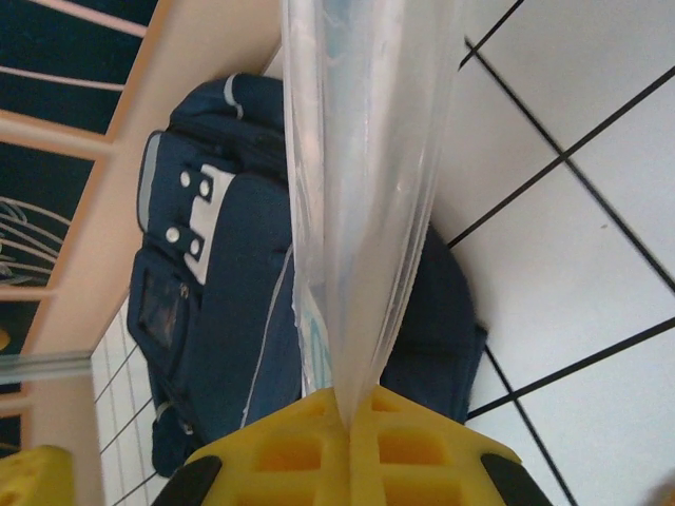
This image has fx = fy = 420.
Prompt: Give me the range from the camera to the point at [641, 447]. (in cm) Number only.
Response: 19.9

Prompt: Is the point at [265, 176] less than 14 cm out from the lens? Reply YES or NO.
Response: NO

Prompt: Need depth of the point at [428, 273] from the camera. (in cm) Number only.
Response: 25.9

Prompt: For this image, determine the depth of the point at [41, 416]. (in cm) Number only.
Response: 83.1

